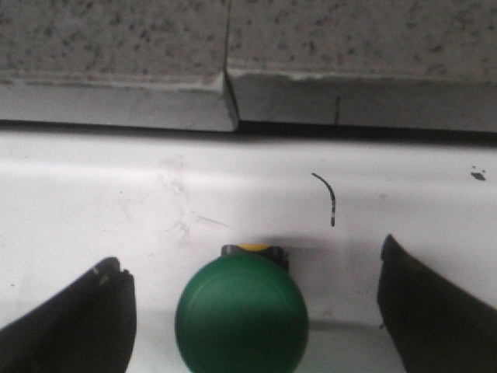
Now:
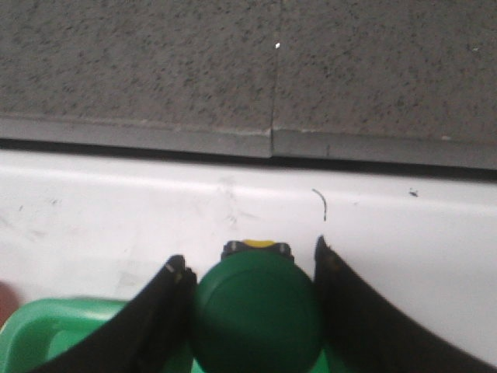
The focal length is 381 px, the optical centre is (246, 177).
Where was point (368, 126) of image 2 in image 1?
[443, 59]
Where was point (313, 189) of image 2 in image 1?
[313, 173]
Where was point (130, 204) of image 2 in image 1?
[16, 208]
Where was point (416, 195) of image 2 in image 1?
[483, 177]
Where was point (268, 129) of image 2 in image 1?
[219, 73]
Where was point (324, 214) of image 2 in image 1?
[332, 216]
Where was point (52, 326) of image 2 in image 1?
out of view
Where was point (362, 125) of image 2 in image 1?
[428, 57]
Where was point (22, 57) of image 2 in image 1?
out of view
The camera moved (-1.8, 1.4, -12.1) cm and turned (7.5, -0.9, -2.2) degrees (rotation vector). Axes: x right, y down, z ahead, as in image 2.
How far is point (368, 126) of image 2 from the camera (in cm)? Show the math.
In image 1: (443, 59)
Lens distortion: small
Without the rotation = (443, 59) rotated by (-7.5, 0.9, 2.2) degrees = (448, 119)
Shift in x = 448 - 368 = 80 px
Pixels from centre = 448 - 246 = 202 px
Depth = (focal length × move right - pixels from centre × move ahead) / shift = (381 × (-1.8) - 202 × (-12.1)) / 80 = (-685.8 - (-2444.2)) / 80 = 1758.4 / 80 = 22.0 cm
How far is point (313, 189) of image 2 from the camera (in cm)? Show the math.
In image 1: (313, 173)
Lens distortion: small
Without the rotation = (313, 173) rotated by (-7.5, 0.9, 2.2) degrees = (319, 226)
Shift in y = 226 - 189 = 37 px
Pixels from centre = 226 - 177 = 49 px
Depth = (focal length × move down - pixels from centre × move ahead) / shift = (381 × 1.4 - 49 × (-12.1)) / 37 = (533.4 - (-592.9)) / 37 = 1126.3 / 37 = 30.4 cm
